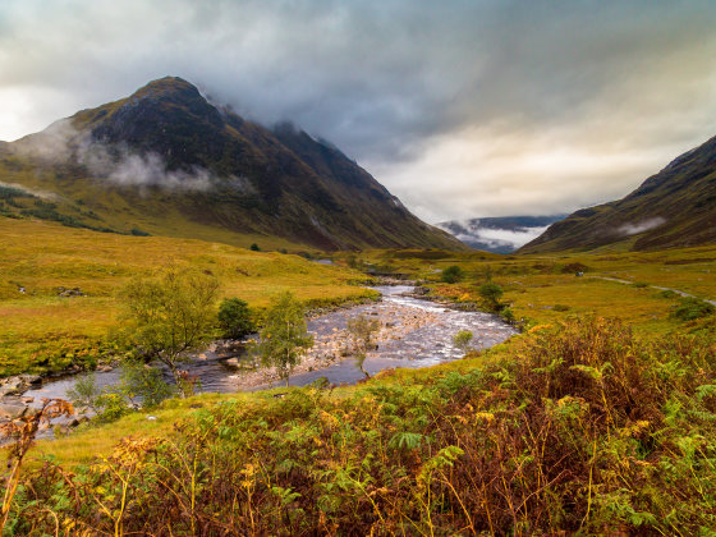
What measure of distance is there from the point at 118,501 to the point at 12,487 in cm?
209

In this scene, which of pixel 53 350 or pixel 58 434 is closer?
pixel 58 434

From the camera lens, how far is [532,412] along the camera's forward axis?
6.37 metres

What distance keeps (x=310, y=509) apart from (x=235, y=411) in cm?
467

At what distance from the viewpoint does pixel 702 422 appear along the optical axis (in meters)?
5.53

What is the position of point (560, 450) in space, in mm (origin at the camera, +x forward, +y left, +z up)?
(5152, -3237, -2917)

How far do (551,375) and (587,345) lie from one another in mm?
1309

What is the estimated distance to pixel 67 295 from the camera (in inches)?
2366

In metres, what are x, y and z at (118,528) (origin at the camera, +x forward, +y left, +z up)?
(3.78, 2.72, -2.97)

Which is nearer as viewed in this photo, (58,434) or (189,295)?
(58,434)

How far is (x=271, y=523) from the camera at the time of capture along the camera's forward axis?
3.95m

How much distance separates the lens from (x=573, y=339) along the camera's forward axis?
9.27 metres

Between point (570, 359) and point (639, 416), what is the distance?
2.21m

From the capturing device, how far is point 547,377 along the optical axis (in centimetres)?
757

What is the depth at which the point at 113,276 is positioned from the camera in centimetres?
7536

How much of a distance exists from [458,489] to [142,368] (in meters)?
33.1

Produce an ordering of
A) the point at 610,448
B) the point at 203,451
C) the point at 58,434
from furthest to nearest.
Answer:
the point at 58,434
the point at 203,451
the point at 610,448

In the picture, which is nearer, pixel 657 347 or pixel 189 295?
pixel 657 347

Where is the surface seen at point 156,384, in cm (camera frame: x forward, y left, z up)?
(2556, 1546, -897)

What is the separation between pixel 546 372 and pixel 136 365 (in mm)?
31933

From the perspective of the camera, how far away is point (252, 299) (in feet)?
229

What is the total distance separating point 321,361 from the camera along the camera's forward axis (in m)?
41.2

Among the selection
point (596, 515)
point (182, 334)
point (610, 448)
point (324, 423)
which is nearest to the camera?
point (596, 515)
